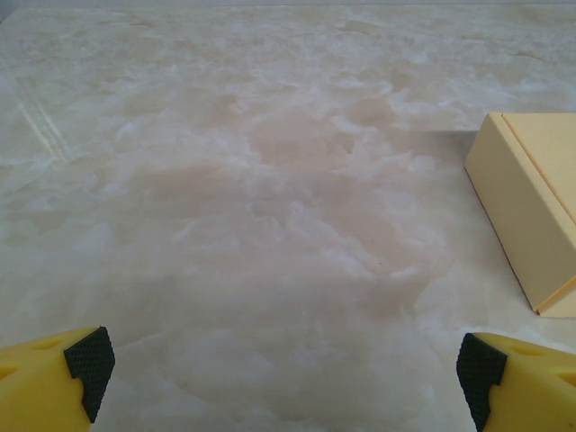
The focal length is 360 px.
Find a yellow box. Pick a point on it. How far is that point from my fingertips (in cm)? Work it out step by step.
Where the fingertips would meet: at (285, 348), depth ≈ 9.4 cm
Yellow box: at (520, 162), depth ≈ 17.1 cm
Forward = object depth − fingertip depth = 17.1 − 9.4 = 7.7 cm
Right of the fingertips ≈ 11.5 cm
Down from the fingertips ≈ -6.2 cm
Distance = √(forward² + right² + down²) = √(7.7² + 11.5² + (-6.2)²) = 15.2 cm
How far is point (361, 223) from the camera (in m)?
0.198
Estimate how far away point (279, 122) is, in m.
0.255
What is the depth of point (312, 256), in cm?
18.5
